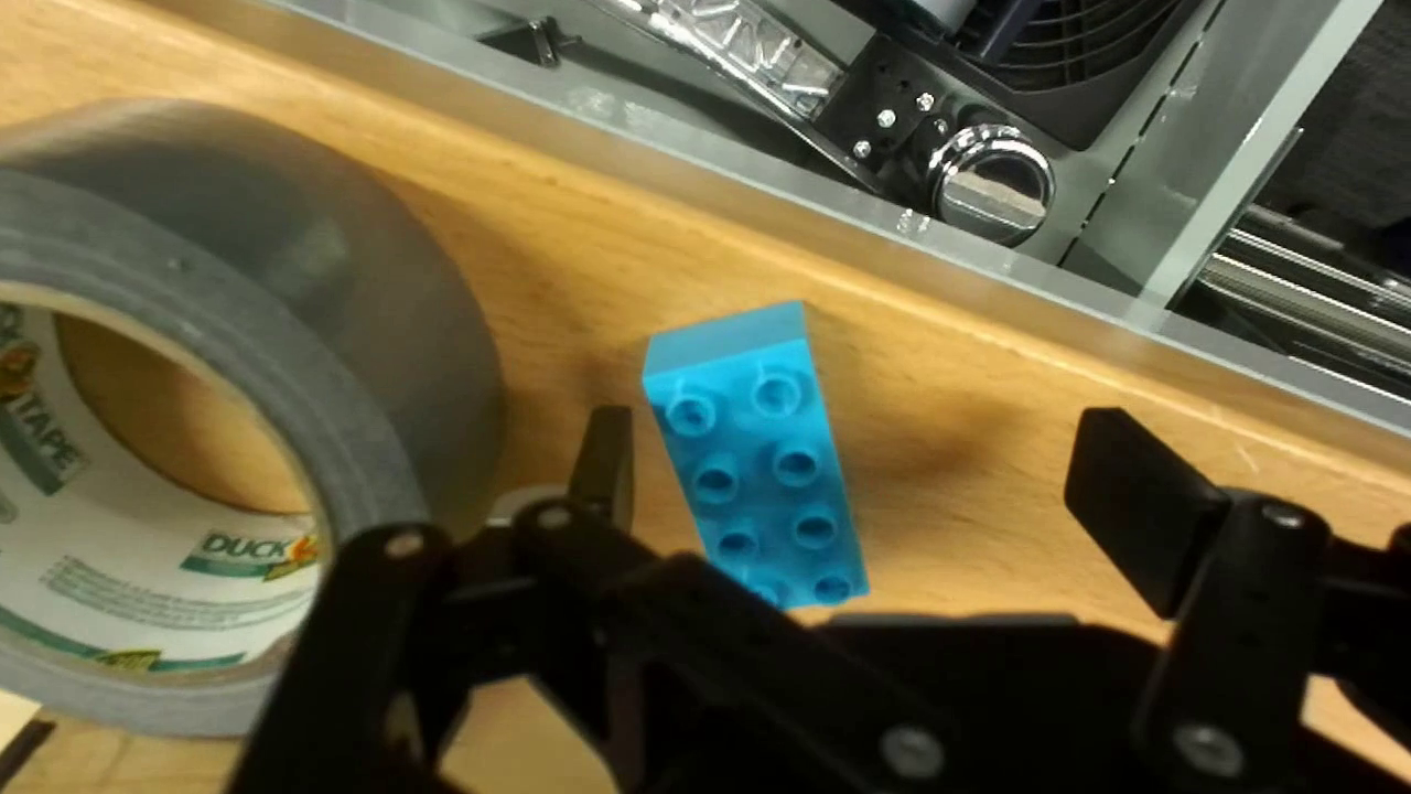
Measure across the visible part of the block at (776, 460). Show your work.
Physical span ≈ 3.1 cm
Opposite edges: (679, 484), (834, 447)
Span in the image = √((834 − 679)² + (484 − 447)²) = 159 px
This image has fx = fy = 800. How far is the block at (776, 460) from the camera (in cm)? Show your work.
Depth = focal length × physical span ÷ span in the image = 800 × 3.1 ÷ 159 = 15.6 cm
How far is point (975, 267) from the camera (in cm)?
20.1
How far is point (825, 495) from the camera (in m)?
0.160
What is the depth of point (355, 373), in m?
0.123
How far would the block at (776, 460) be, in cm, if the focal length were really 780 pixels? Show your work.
Depth = focal length × physical span ÷ span in the image = 780 × 3.1 ÷ 159 = 15.2 cm
